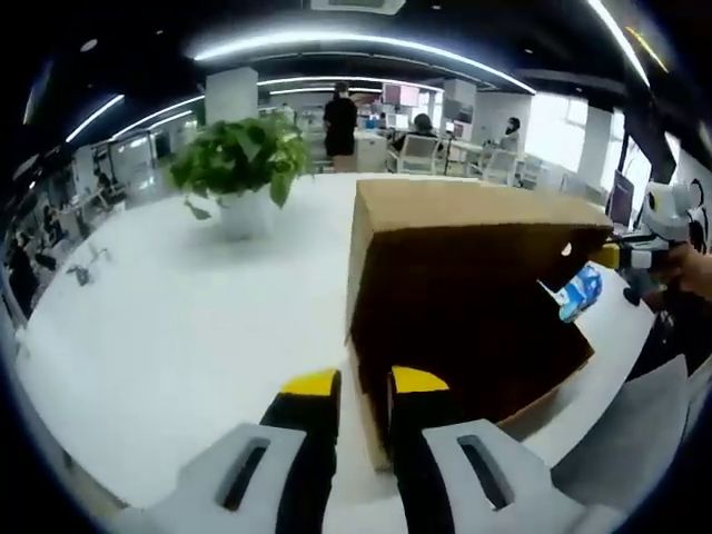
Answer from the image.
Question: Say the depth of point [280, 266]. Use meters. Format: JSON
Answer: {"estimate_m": 0.447}

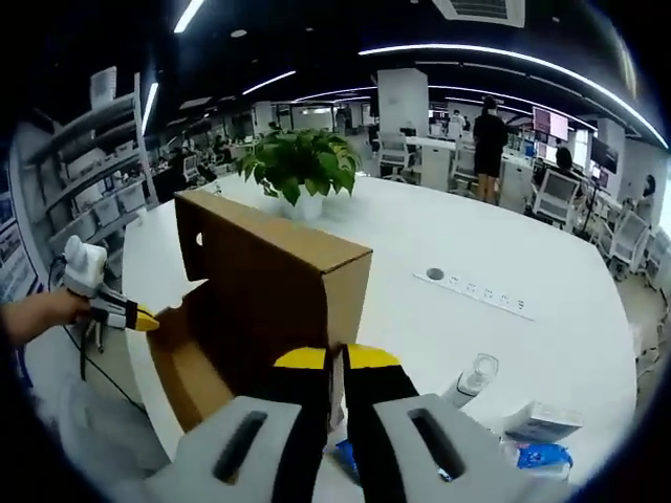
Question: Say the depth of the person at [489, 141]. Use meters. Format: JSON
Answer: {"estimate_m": 1.836}

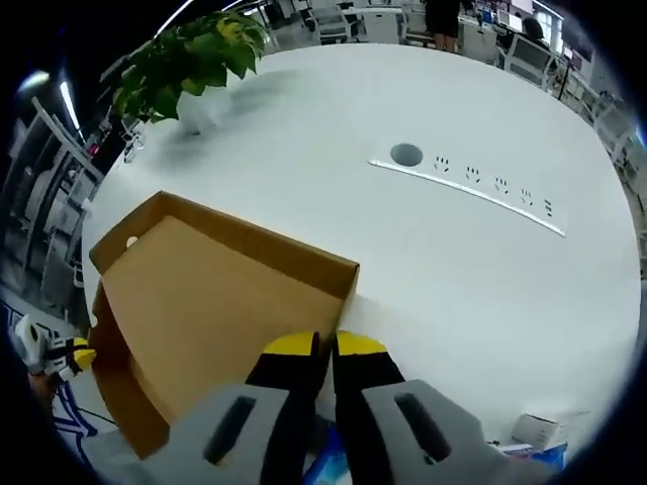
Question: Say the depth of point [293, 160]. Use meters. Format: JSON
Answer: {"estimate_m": 0.275}

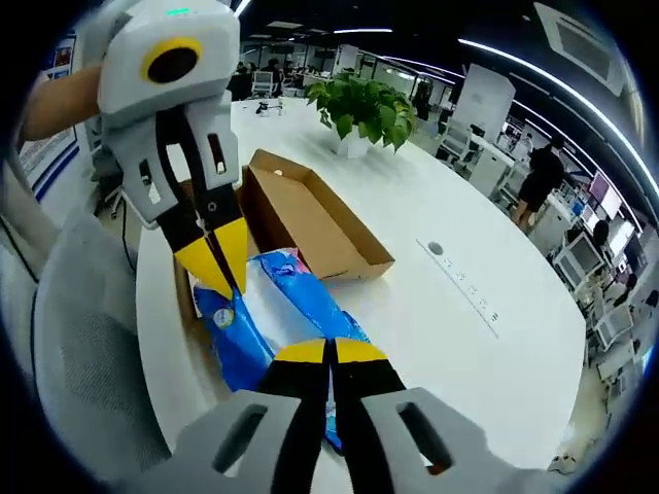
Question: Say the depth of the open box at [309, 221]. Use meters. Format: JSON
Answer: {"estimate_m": 0.364}

